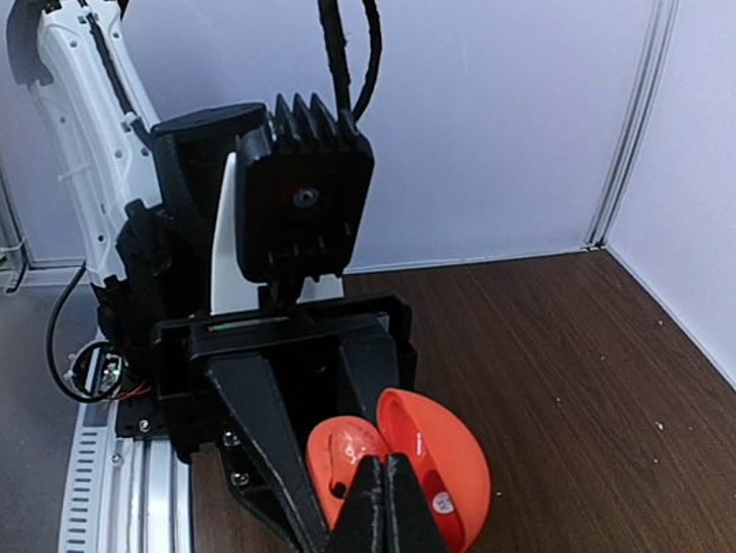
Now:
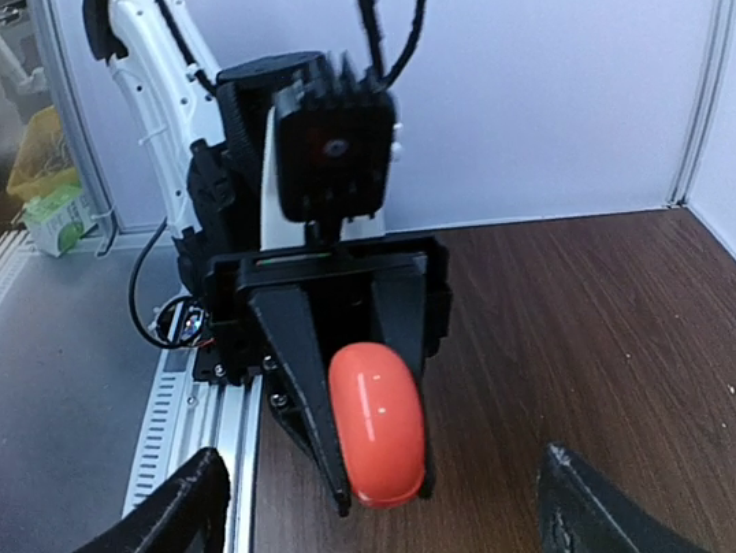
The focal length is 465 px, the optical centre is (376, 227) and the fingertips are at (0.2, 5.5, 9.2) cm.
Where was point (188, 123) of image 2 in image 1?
[122, 180]
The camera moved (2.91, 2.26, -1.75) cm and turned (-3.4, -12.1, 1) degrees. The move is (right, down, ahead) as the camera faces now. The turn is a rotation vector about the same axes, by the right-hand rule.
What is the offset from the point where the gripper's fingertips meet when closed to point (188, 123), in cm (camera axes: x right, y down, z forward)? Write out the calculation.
In image 1: (122, 180)
Lens distortion: too large to triangulate
Estimated depth ≈ 29.3 cm
Right of the camera ≈ -12.8 cm
Down from the camera ≈ -7.0 cm
Offset = (right, down, depth) - fingertips = (-12.8, -7.0, 29.3) - (0.2, 5.5, 9.2) = (-13.0, -12.5, 20.1) cm
Between the fingers? no
